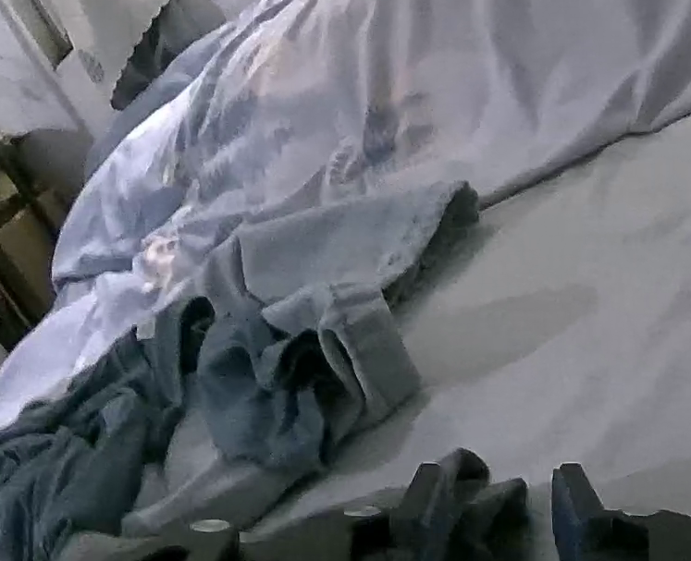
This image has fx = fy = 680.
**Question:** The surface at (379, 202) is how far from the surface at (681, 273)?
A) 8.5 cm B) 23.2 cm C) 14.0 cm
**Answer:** B) 23.2 cm

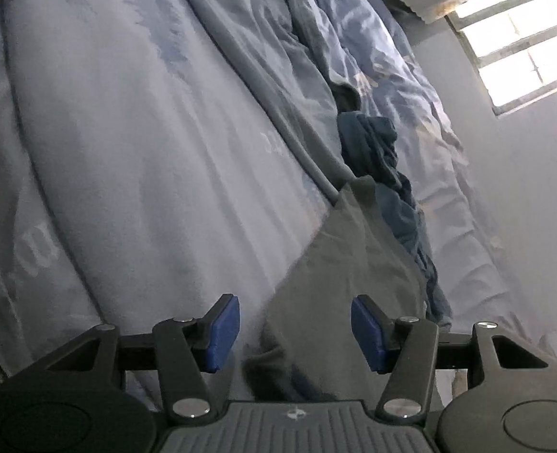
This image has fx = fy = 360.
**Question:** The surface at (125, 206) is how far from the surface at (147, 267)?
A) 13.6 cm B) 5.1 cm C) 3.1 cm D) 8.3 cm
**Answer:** C) 3.1 cm

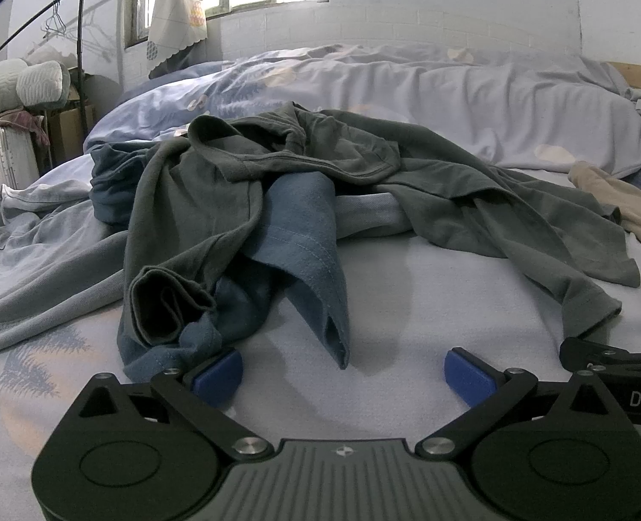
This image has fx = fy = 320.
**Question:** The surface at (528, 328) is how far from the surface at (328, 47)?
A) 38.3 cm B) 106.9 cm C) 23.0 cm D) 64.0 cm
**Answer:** B) 106.9 cm

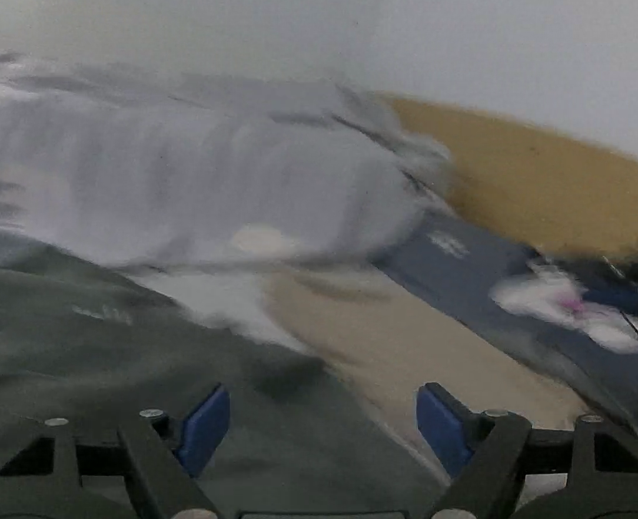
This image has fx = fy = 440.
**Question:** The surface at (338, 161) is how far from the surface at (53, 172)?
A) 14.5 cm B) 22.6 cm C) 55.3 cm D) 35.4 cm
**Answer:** C) 55.3 cm

